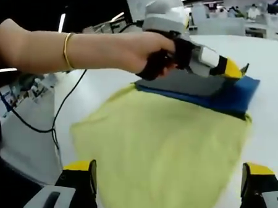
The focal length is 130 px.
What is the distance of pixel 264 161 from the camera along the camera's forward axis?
0.304ft

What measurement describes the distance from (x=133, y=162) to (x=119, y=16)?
239.19 inches

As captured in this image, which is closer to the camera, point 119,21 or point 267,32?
point 267,32

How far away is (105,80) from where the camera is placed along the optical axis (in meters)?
0.580

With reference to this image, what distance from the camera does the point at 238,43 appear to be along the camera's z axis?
50.5 cm

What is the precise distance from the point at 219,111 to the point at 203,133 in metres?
0.061

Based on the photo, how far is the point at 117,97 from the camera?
1.254ft

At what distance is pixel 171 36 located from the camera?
0.530 ft

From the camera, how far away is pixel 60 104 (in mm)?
576

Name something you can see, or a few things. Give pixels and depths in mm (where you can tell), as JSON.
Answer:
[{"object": "gold bangle", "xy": [66, 51]}, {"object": "broad yellow cloth", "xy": [159, 154], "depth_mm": 179}]

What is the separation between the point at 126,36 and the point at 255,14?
20.558 feet

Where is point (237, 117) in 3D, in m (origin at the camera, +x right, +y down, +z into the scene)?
(0.160, 0.023, 0.171)

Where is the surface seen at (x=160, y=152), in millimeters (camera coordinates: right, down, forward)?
(29, 71, 180)

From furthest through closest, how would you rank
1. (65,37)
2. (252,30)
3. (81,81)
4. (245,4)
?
(245,4) → (252,30) → (81,81) → (65,37)

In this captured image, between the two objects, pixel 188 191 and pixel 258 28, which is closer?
pixel 188 191

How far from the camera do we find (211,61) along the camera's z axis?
15.2 cm

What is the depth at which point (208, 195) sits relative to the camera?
102 millimetres

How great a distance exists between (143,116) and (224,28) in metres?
1.072
